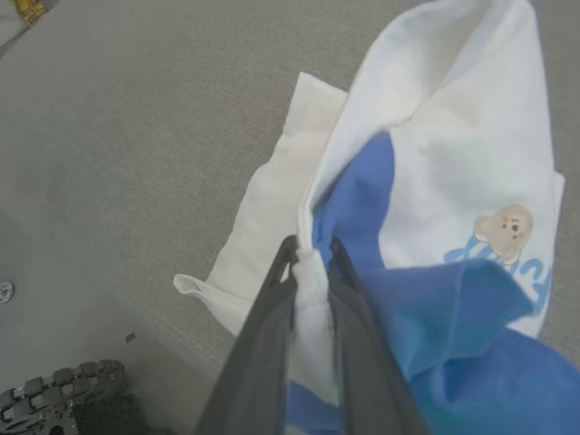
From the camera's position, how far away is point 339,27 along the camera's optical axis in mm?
259

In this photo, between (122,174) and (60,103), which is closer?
(122,174)

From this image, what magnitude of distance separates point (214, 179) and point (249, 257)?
75mm

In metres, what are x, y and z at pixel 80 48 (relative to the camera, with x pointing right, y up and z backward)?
(-0.234, 0.189, -0.332)

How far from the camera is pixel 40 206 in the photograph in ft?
0.927

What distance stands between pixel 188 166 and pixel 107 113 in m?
0.114

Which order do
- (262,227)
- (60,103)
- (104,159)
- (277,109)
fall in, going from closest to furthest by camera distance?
(262,227), (277,109), (104,159), (60,103)

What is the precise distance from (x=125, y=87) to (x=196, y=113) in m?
0.092

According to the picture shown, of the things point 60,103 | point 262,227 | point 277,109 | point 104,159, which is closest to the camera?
point 262,227

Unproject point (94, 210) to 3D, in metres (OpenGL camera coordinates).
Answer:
(-0.169, 0.006, -0.263)

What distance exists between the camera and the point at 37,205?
0.932ft

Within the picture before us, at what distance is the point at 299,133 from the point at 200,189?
0.088m

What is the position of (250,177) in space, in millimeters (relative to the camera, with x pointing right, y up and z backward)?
(-29, 30, -227)

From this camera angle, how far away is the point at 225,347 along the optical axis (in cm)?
21.1

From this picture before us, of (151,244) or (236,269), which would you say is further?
(151,244)

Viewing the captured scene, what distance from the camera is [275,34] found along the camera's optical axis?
27.0 cm

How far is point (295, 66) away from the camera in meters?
0.251

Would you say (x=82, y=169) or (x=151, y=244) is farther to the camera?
(x=82, y=169)

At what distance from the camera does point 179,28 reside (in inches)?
11.91

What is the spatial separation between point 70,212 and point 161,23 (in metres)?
0.212

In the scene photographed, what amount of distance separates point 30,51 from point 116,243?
301mm

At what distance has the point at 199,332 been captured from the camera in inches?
8.61

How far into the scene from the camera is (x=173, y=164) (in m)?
0.249
